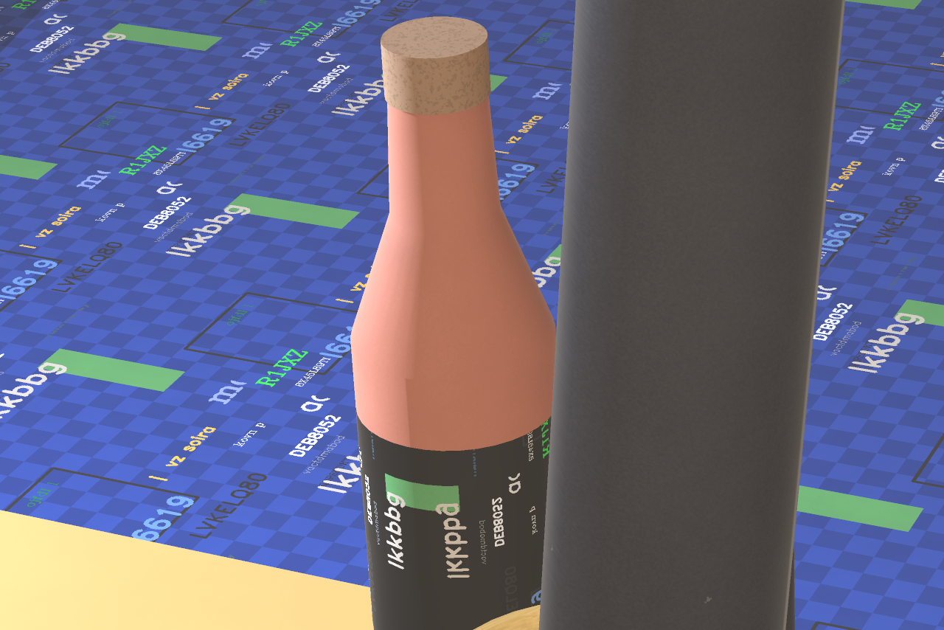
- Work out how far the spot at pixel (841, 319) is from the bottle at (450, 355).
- About 183.0 cm.
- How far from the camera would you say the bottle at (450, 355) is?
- About 95.8 cm.
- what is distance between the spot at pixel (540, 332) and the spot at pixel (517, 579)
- About 7.6 cm.
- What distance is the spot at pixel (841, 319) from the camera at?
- About 276.2 cm.
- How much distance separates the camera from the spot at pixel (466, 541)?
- About 98.3 cm.
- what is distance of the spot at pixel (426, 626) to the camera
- About 100.0 cm.
